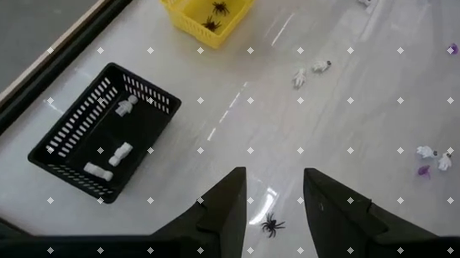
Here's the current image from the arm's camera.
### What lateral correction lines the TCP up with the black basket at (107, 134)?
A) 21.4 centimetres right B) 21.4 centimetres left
B)

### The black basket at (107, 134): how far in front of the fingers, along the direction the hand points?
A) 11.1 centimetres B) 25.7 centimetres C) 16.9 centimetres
B)

